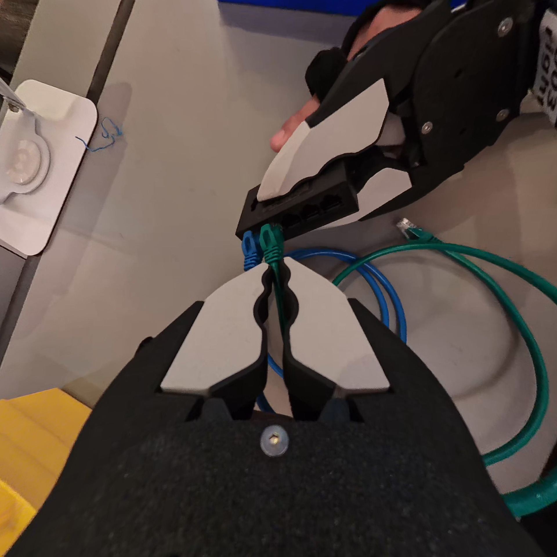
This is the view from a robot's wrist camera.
1. distance from the surface at (13, 189) to the surface at (535, 200)? I need it in m.
0.602m.
2. How far away from the viewer does the surface at (320, 232) sit? I need it in m.
0.235m.
3. If you measured from the camera, how much farther would the surface at (251, 245) be than the surface at (157, 380)? I need it in m.
0.092m.
